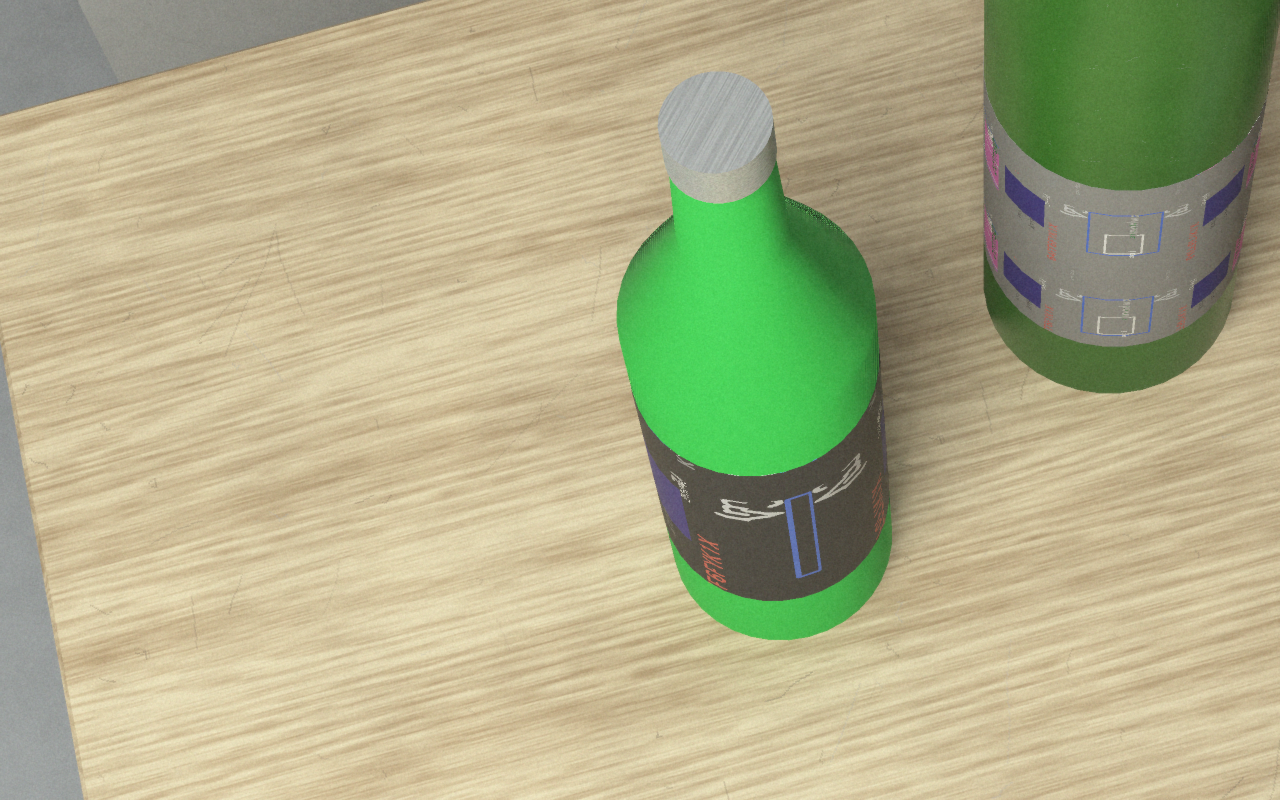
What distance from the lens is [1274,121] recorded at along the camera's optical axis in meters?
1.137

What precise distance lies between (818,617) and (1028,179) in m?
0.174

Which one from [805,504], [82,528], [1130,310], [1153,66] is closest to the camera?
[1153,66]

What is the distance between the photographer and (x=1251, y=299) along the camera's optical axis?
111.0cm

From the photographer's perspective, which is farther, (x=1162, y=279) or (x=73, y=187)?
(x=73, y=187)

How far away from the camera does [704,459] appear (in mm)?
936

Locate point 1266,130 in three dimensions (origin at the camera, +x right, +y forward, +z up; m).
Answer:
(0.225, 1.135, 0.097)

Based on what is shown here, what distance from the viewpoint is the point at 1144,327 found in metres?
1.052

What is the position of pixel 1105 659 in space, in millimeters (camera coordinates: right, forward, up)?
(157, 1063, -87)

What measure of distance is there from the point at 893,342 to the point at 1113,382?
3.13 inches

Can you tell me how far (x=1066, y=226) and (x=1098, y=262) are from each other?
0.89 inches

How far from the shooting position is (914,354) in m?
1.114

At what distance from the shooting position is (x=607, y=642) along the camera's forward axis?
108.3 cm

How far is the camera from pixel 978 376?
1109 millimetres

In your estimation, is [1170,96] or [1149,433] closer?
[1170,96]

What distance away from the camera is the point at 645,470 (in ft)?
3.631

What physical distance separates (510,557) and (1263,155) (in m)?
0.306
